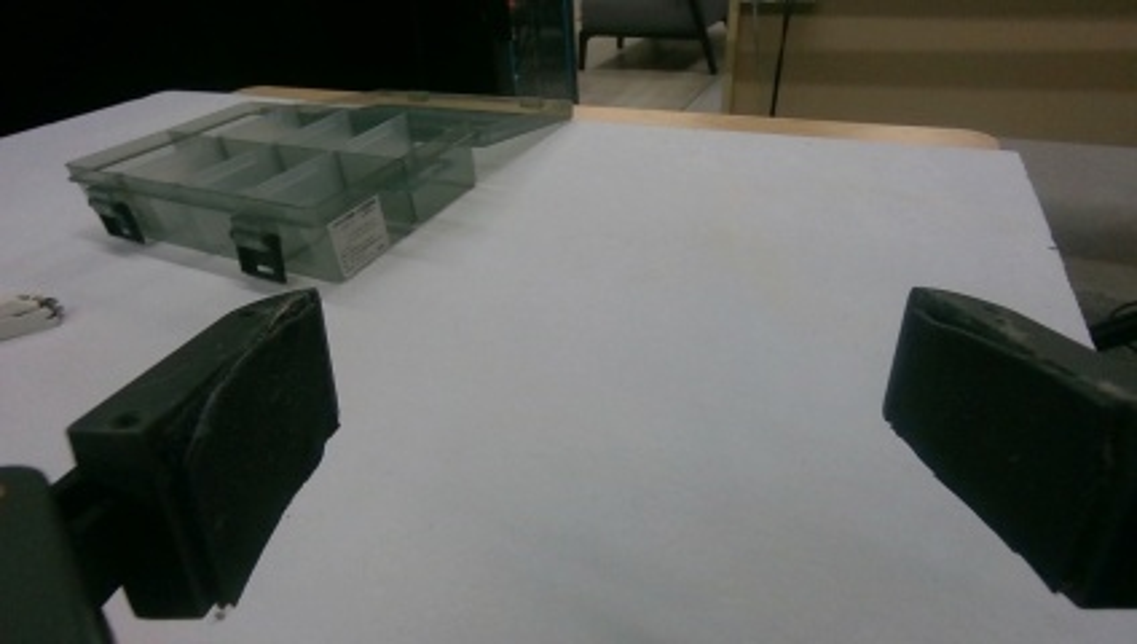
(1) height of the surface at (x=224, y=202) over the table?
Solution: 0.039 m
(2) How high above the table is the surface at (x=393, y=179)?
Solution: 0.034 m
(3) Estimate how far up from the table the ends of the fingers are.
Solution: 0.071 m
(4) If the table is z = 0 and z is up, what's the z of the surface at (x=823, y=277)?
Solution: 0.000 m
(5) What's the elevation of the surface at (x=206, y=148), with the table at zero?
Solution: 0.037 m
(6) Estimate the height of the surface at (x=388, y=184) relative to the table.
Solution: 0.033 m
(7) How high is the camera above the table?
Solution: 0.143 m
